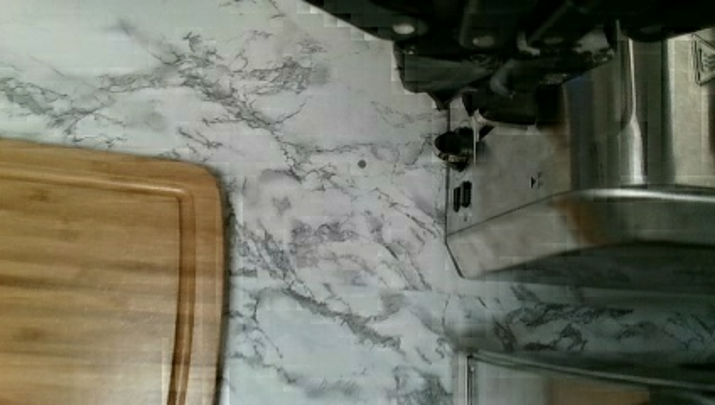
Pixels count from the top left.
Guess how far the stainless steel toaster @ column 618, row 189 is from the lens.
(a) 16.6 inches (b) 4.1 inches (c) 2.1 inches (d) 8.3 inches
(d)
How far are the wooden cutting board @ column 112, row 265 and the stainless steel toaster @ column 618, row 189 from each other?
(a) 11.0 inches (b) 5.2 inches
(a)
